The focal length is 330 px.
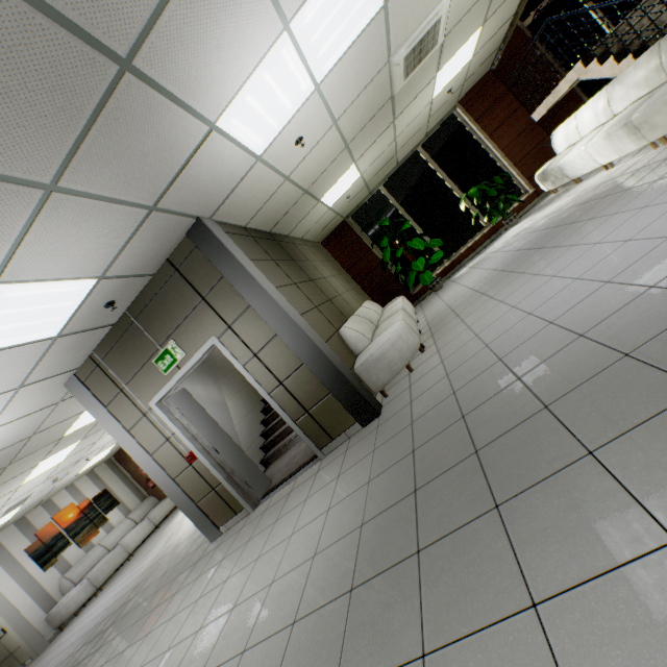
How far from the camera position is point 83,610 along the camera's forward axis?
371 inches

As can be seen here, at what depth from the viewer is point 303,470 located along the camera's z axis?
4633 millimetres

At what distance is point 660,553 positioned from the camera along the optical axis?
1.05 m

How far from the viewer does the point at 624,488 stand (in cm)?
129

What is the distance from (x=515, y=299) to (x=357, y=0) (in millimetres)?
3402

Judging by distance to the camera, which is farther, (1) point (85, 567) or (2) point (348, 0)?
(1) point (85, 567)

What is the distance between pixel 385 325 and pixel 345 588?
394 cm

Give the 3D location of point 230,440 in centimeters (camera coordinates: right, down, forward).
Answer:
(-164, 171, 532)

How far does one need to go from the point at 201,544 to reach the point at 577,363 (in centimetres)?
603

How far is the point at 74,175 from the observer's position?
2.42 meters

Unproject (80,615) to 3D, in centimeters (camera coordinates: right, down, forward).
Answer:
(-686, 765, 905)

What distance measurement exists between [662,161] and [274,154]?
15.6 feet

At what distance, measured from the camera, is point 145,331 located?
180 inches

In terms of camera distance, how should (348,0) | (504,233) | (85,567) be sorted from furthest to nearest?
1. (85,567)
2. (504,233)
3. (348,0)

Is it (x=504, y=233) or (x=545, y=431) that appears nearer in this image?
(x=545, y=431)

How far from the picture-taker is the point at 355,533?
2.41m

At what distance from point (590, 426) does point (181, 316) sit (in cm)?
436

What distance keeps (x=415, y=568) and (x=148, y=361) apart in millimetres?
4310

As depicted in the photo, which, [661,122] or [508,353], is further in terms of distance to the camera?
[661,122]

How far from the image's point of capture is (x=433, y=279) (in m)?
8.82

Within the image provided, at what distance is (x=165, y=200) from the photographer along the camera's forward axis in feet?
11.0

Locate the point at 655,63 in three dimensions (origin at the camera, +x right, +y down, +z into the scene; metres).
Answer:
(4.33, -3.65, 4.50)

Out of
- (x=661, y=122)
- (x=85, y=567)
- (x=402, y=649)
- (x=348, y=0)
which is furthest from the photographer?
(x=85, y=567)
